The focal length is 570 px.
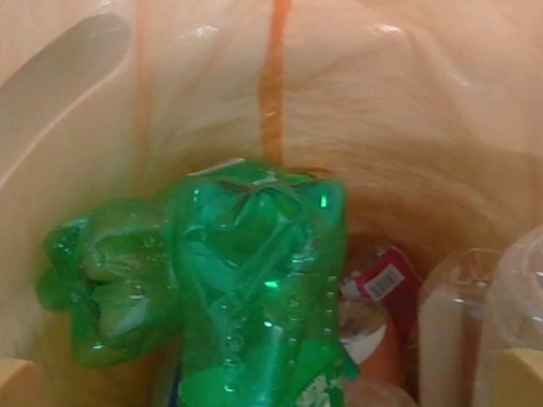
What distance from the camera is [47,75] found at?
18.3cm

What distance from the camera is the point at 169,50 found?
8.32 inches

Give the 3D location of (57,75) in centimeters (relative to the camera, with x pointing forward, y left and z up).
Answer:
(18.7, 7.1, 4.3)

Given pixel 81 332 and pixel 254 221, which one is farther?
pixel 81 332

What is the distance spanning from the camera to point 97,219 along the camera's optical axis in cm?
20.1

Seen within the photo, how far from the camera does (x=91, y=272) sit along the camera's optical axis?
195 mm

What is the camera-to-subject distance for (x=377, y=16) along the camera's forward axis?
217 mm

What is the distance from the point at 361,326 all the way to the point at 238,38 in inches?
5.83

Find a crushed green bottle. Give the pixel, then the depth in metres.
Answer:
(257, 323), 0.171 metres

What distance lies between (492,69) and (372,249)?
0.162 meters

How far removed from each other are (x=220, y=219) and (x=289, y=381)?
53 millimetres

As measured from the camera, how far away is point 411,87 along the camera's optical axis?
0.803ft

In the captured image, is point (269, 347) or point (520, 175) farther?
point (520, 175)

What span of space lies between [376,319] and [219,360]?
0.130m

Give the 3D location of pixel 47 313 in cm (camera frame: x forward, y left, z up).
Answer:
(22.3, 8.8, -4.3)

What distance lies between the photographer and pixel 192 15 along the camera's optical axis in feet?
0.669

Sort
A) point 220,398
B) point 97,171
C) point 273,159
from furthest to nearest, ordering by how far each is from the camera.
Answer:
point 273,159, point 97,171, point 220,398

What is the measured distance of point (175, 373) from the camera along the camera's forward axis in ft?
0.918
